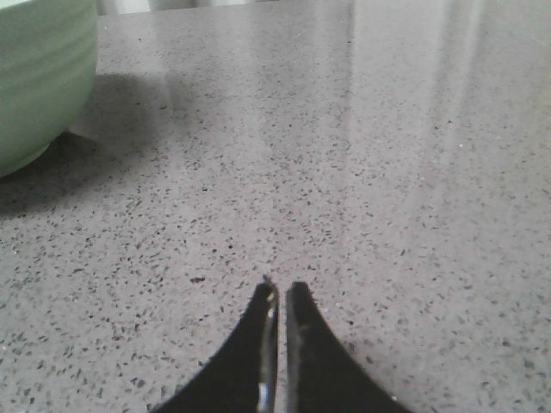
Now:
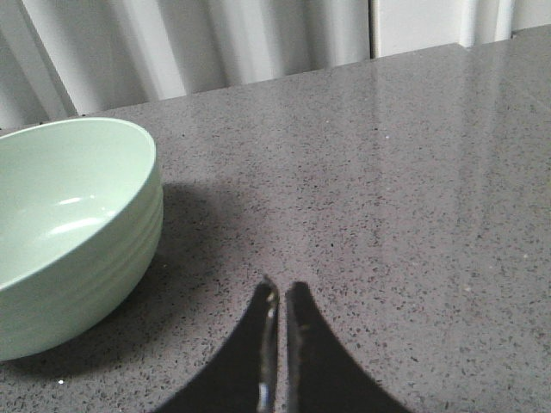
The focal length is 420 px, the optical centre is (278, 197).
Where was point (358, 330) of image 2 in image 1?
[310, 191]
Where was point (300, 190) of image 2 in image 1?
[262, 84]
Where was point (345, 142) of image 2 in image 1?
[315, 50]
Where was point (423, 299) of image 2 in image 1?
[384, 168]
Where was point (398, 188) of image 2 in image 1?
[367, 85]
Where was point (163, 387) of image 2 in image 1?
[72, 233]
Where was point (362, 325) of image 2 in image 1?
[314, 187]
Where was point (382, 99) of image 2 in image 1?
[358, 21]
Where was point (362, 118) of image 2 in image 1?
[336, 34]
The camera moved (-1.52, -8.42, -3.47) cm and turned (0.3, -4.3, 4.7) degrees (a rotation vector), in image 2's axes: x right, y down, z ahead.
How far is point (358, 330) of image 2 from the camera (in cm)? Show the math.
In image 1: (310, 191)
Lens distortion: small
Without the rotation = (310, 191) rotated by (-0.3, 4.3, -4.7) degrees = (341, 189)
Disparity in y = 189 - 330 = -141 px
Pixels from centre = 189 - 197 = -8 px
Depth = (focal length * move down - pixels from centre * move ahead) / disparity = (420 * (-8.42) - (-8) * (-3.47)) / (-141) = (-3536.4 - 27.76) / (-141) = -3564.16 / (-141) = 25.3 cm
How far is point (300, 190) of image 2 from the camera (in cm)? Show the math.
In image 1: (262, 84)
Lens distortion: small
Without the rotation = (262, 84) rotated by (-0.3, 4.3, -4.7) degrees = (284, 87)
Disparity in y = 87 - 190 = -103 px
Pixels from centre = 87 - 197 = -110 px
Depth = (focal length * move down - pixels from centre * move ahead) / disparity = (420 * (-8.42) - (-110) * (-3.47)) / (-103) = (-3536.4 - 381.7) / (-103) = -3918.1 / (-103) = 38.0 cm
